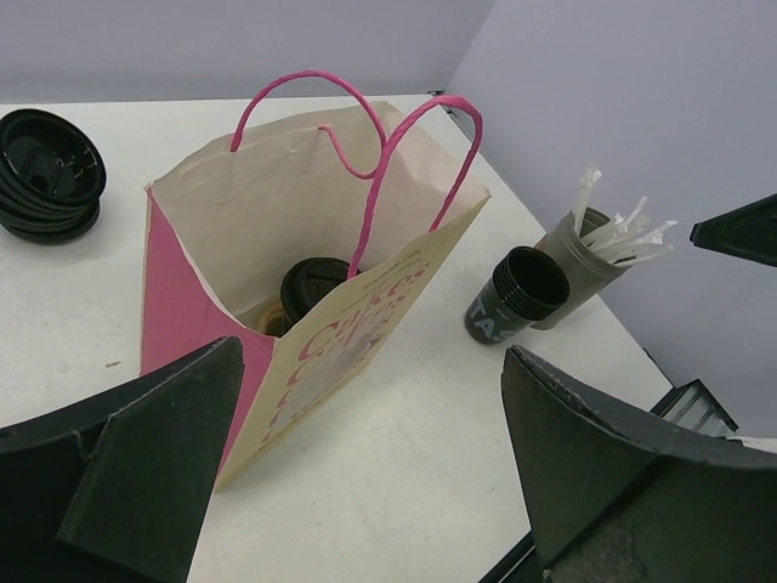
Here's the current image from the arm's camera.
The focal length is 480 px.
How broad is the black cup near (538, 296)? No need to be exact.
72 millimeters
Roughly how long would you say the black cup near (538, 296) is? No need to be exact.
140 millimeters
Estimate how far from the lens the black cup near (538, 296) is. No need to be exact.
595 millimeters
